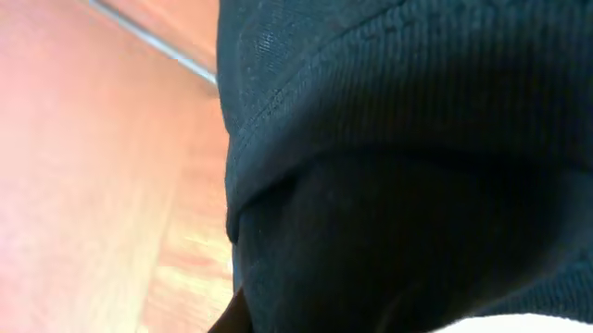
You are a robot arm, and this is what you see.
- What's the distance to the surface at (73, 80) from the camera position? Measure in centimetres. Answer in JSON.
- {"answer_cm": 35.5}
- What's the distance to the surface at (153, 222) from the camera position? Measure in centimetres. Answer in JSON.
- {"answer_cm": 46.8}
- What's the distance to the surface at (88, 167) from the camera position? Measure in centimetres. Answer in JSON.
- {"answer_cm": 37.9}
